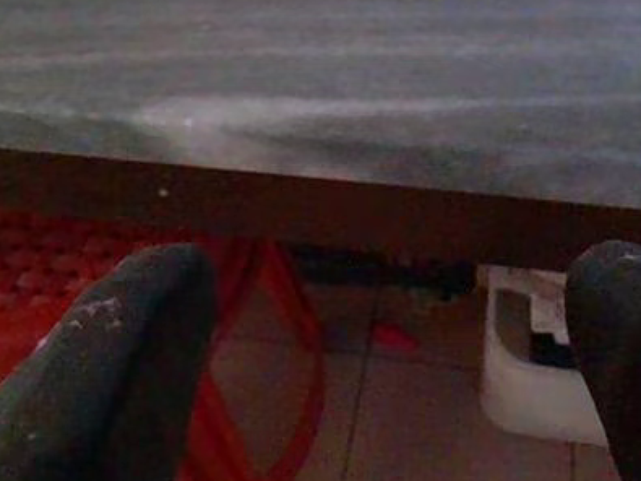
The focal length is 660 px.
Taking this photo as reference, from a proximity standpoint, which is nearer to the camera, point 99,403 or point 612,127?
point 99,403

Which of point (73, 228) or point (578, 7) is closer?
point (578, 7)

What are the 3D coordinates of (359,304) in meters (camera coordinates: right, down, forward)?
(0.055, 0.092, 0.943)

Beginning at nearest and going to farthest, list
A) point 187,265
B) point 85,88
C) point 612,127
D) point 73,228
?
point 187,265, point 612,127, point 85,88, point 73,228

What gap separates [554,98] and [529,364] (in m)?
0.620

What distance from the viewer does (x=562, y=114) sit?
0.534ft

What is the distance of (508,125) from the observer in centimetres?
16.3

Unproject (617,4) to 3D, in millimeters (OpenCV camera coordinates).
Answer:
(85, -68, 186)

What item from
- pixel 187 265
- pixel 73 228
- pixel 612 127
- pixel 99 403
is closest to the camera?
pixel 99 403

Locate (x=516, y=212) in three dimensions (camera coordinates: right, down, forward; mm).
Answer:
(53, -8, 178)

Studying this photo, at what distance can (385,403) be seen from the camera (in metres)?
0.864

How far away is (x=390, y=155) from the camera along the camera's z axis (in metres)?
0.174

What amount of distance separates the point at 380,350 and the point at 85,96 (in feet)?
2.479

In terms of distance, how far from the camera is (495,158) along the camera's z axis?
166mm

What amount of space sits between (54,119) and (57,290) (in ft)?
0.904

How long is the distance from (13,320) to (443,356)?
0.589 metres

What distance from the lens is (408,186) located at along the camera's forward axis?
0.592 ft

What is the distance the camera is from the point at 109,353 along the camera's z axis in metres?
0.069

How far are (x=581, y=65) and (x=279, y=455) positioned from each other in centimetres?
73.3

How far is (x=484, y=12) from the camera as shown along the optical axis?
189 mm

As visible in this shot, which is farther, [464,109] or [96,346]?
[464,109]

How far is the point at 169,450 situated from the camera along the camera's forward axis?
0.264 ft

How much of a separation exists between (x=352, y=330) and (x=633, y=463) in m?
0.850
